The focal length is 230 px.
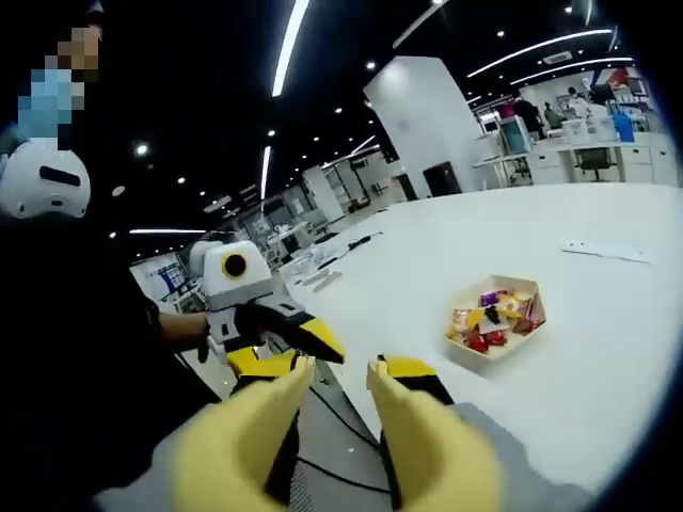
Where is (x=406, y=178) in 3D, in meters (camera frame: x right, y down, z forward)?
(1.149, -1.412, 3.515)

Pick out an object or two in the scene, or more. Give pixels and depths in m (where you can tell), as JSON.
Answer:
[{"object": "tray", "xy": [470, 357], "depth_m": 0.296}, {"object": "worktop", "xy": [598, 288]}]

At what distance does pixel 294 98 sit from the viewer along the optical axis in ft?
8.76

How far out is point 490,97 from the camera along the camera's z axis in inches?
147.68

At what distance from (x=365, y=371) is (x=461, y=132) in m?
3.23

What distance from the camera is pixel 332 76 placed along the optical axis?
244.0 centimetres

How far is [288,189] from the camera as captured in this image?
5.61m

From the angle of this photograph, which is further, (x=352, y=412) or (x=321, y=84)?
(x=321, y=84)

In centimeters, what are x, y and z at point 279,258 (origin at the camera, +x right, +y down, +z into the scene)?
(-153.9, -7.5, 568.2)

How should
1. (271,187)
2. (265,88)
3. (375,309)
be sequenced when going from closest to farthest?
(375,309) < (265,88) < (271,187)

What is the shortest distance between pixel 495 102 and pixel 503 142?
151.82 inches

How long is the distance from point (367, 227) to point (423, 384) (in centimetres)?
153.6

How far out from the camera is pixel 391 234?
1157 mm

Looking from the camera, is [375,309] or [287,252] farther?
[287,252]

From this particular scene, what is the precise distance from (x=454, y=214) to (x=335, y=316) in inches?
29.20

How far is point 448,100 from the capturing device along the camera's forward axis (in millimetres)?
2261

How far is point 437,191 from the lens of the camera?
265.4 centimetres

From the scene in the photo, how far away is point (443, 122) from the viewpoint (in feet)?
7.43
